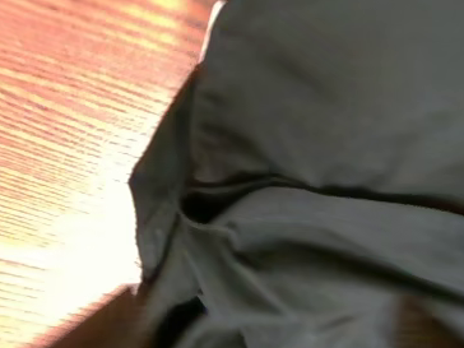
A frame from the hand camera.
how far from the black garment at pixel (412, 156) are the gripper tips right now Around 12.9cm.
